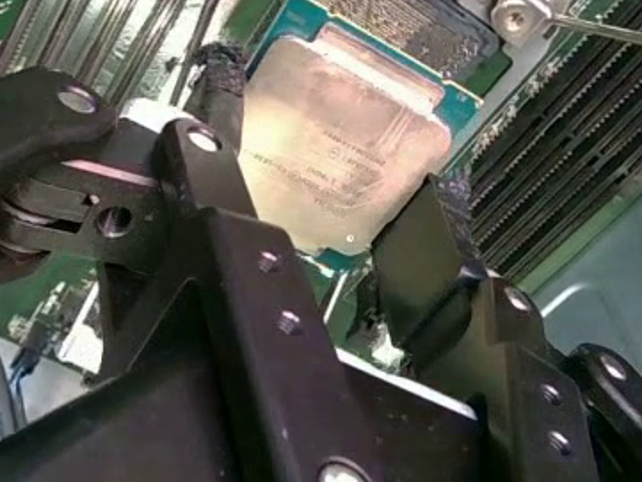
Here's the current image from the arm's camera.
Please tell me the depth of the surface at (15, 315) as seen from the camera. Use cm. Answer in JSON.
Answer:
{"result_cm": 22.8}
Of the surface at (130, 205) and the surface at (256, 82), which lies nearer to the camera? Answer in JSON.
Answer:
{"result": "surface at (130, 205)"}
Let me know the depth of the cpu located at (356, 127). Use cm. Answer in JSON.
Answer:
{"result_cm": 14.2}
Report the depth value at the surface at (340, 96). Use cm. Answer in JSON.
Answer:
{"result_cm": 13.8}
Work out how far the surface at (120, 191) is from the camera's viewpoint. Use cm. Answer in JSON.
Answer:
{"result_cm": 10.0}
